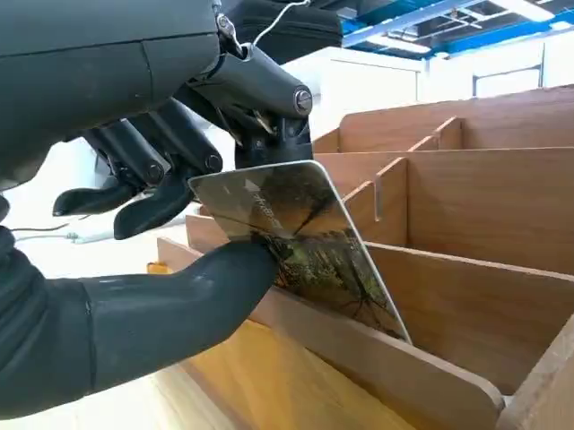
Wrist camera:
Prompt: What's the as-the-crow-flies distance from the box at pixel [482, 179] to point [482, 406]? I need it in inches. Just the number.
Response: 4.3

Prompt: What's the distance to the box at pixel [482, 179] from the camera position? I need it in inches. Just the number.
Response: 6.2

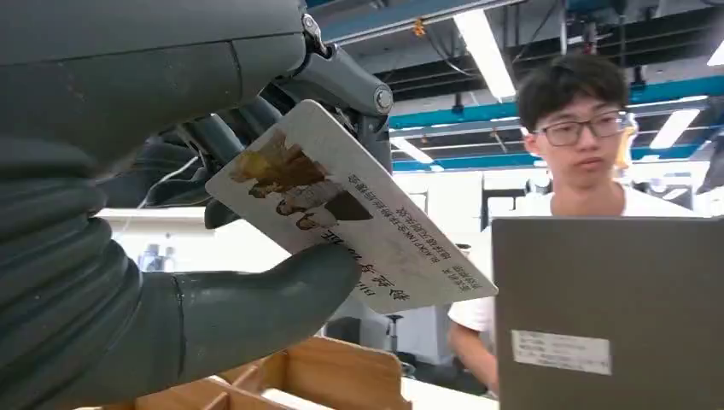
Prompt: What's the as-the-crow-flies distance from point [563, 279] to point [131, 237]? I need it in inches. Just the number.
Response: 39.0

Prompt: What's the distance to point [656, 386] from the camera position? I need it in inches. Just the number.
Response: 9.5

